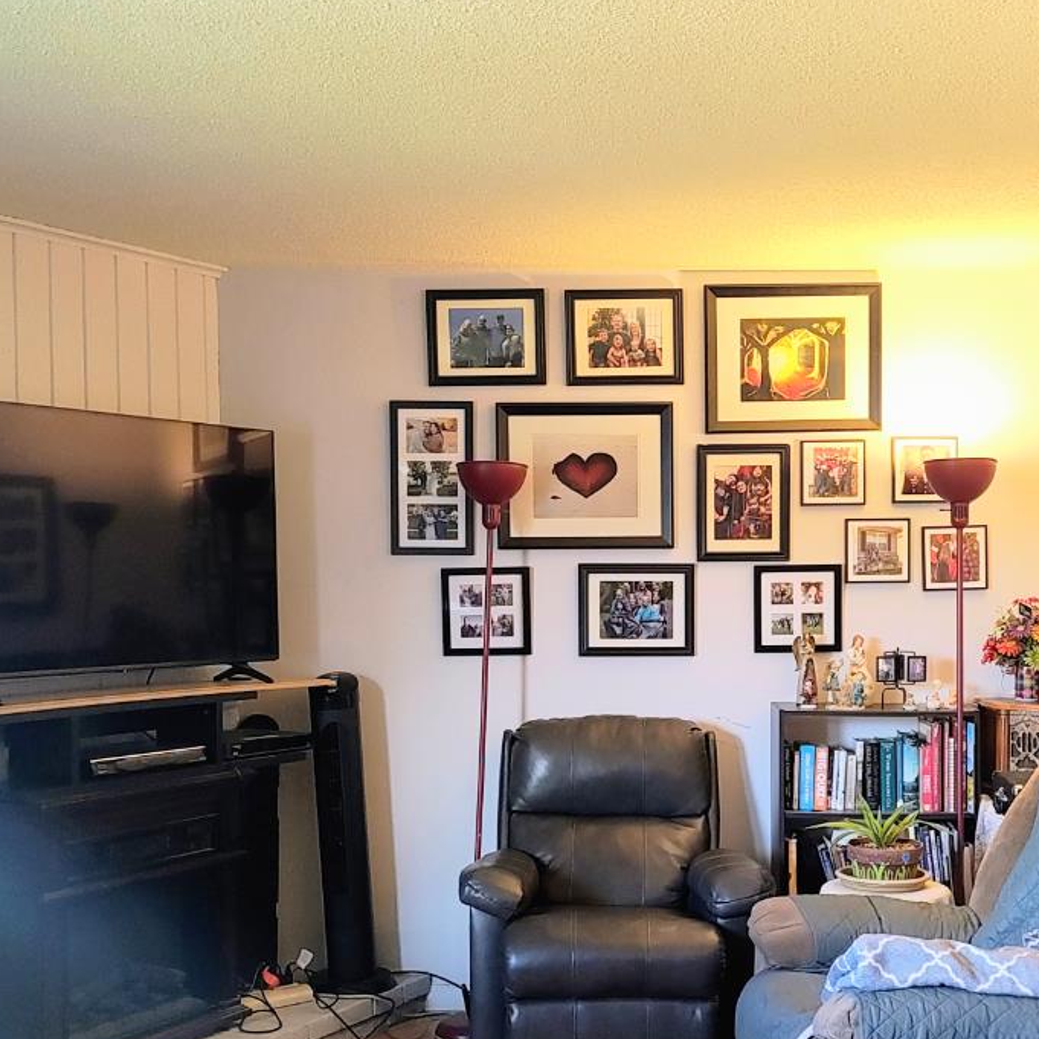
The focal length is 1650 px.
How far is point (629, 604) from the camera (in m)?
5.412
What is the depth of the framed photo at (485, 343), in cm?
535.9
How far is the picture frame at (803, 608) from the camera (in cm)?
541.6
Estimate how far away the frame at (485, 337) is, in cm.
535.9
